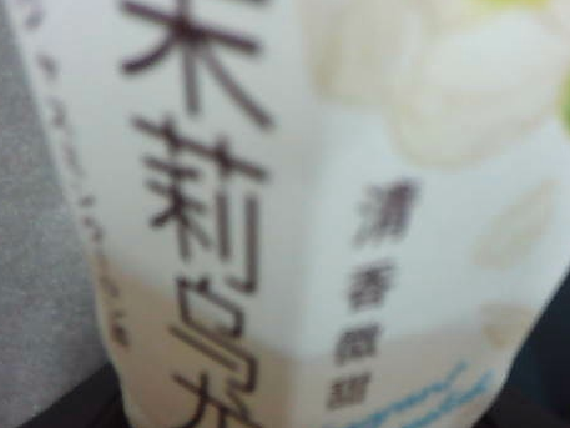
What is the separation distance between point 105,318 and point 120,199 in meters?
0.02

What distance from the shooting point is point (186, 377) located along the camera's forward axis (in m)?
0.06

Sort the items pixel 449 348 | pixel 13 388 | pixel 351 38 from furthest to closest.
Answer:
pixel 13 388, pixel 449 348, pixel 351 38

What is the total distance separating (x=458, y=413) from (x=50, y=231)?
0.610ft

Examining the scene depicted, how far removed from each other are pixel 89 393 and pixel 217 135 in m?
0.07

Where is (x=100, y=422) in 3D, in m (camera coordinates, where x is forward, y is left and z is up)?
(0.087, 0.028, -0.031)

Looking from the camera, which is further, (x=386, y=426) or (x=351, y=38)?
(x=386, y=426)

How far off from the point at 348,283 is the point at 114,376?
64 millimetres

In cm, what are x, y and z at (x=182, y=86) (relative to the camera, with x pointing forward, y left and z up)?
(4.2, 0.8, 1.0)

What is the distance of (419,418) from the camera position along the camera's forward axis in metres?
0.07

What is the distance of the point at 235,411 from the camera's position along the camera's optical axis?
0.200 feet

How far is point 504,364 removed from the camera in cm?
7.2

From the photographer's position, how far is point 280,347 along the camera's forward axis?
2.08 inches

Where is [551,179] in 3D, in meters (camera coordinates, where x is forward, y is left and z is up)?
(0.051, -0.024, 0.003)

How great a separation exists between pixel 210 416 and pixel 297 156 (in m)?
0.04

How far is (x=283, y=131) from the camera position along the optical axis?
4.1 cm

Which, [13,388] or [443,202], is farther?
[13,388]

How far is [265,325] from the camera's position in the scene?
52 millimetres

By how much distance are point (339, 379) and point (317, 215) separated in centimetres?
2.0

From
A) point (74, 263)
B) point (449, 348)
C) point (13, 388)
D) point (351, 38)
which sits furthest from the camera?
point (74, 263)

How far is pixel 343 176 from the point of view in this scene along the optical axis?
0.04 meters

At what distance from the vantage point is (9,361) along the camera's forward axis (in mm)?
186
